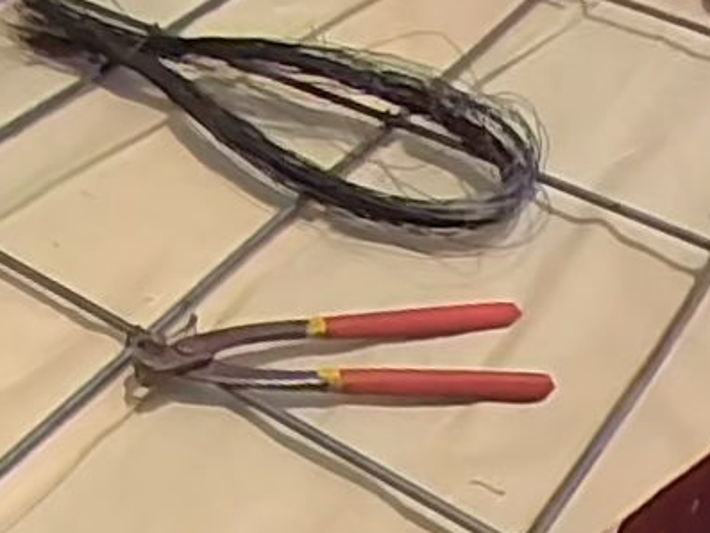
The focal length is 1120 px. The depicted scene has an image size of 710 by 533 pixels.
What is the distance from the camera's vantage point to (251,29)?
0.89 metres

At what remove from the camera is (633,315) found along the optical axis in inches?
26.84

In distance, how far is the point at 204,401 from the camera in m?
0.59

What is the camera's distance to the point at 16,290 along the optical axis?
65.2 cm

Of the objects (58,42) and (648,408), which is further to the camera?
(58,42)

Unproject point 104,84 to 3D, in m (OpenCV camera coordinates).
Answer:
(-0.187, -0.135, 0.837)

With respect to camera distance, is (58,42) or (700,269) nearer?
(700,269)

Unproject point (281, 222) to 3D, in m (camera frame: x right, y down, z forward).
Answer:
(-0.047, -0.028, 0.714)

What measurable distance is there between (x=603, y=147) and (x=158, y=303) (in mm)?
329

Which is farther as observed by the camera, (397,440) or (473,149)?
(473,149)

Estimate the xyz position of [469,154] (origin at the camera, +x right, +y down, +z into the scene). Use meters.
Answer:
(0.077, -0.076, 0.759)

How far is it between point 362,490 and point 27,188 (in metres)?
0.33

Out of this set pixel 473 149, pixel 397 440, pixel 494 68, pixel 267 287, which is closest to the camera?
pixel 397 440

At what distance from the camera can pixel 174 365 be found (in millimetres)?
573

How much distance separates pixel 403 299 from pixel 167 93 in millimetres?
240

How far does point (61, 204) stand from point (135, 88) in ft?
0.48

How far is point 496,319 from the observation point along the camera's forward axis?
25.81 inches

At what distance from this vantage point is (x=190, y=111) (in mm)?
765

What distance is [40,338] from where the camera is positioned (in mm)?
633

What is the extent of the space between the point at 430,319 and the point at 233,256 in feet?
0.41

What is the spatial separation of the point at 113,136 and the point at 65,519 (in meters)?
0.33

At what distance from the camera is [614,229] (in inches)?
28.35

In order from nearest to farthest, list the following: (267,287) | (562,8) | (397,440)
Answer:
(397,440), (267,287), (562,8)
